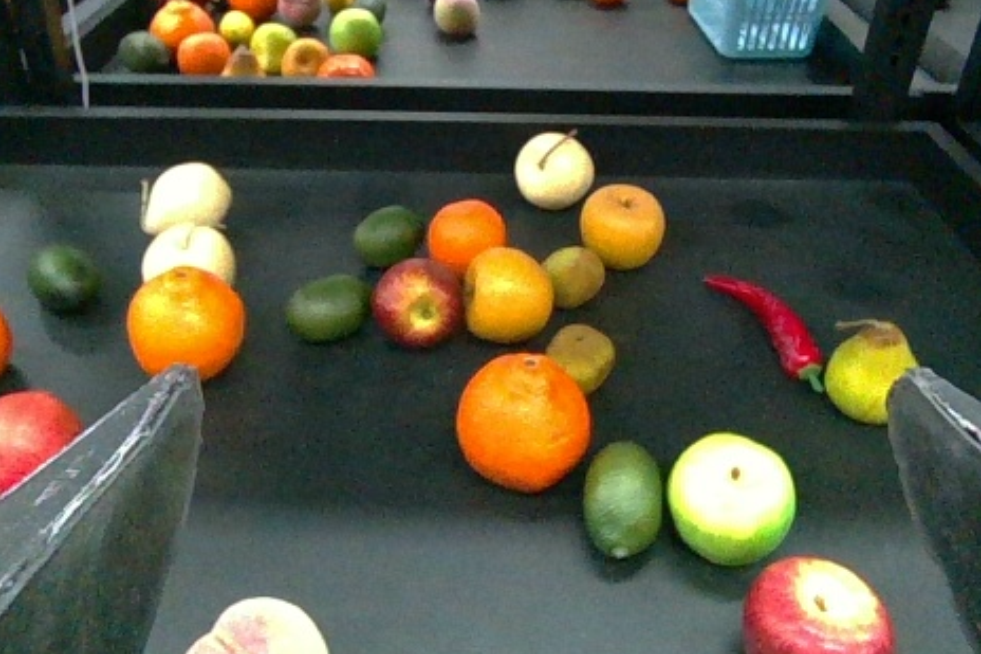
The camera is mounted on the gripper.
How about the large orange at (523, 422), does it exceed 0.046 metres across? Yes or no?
yes
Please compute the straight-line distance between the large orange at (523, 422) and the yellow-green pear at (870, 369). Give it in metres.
0.280
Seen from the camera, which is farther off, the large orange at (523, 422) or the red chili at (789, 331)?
red chili
